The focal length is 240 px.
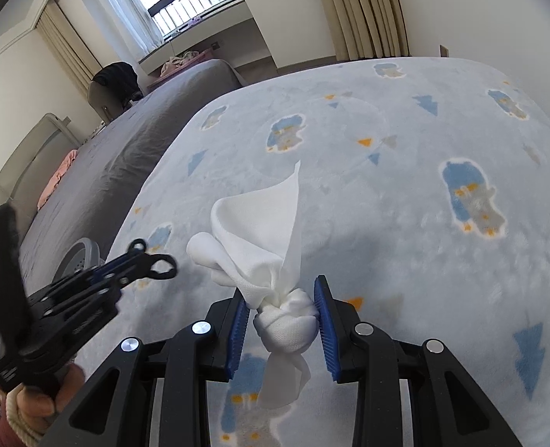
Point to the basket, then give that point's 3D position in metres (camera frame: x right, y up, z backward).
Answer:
[81,256], at (-0.422, -0.067, -0.388)

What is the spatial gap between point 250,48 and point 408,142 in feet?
8.199

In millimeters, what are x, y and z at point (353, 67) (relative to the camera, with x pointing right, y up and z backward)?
(148, 301, -366)

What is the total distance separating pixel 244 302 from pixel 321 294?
0.113ft

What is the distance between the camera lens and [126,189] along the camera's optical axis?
22.14 inches

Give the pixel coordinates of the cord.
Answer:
[11,410]

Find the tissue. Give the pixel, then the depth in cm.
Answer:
(264, 244), 12.2 cm

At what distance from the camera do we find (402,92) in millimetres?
268

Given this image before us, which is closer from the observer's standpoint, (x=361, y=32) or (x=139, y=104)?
(x=139, y=104)

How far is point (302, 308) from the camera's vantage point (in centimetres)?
9.8

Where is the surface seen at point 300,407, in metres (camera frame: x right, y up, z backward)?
(0.016, -0.118, -0.119)

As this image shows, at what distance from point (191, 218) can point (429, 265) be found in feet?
0.807

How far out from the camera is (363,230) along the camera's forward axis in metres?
0.178

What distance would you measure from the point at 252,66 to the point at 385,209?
2601 millimetres

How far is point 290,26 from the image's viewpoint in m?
1.330

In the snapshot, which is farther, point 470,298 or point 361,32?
point 361,32

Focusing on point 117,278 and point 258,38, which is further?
point 258,38

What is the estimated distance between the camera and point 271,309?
0.100 m

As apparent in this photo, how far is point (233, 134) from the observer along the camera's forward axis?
1.154ft

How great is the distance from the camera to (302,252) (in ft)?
0.616

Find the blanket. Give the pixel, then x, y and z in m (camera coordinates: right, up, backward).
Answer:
(415,181), at (0.124, 0.038, -0.182)
